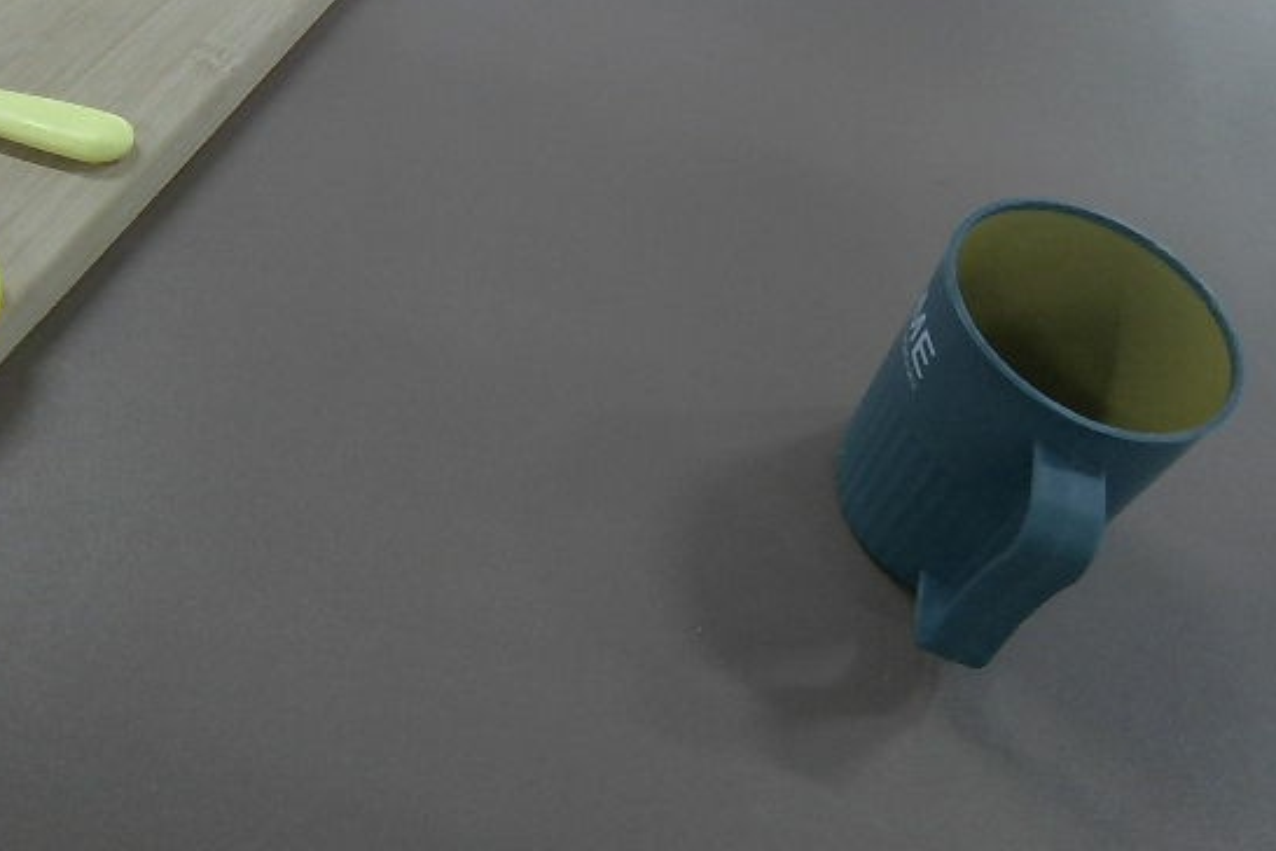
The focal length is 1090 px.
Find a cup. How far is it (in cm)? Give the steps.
Location: (1062, 361)
Edge pixels: (874, 557), (1160, 249)
Size in pixels = √((1160 − 874)² + (557 − 249)²) = 420 px
True size ≈ 12.0 cm
Depth = focal length × true size / size in pixels = 1090 × 12.0 / 420 = 31.1 cm
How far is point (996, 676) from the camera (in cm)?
31.2
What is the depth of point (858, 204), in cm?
44.2
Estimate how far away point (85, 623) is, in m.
0.27
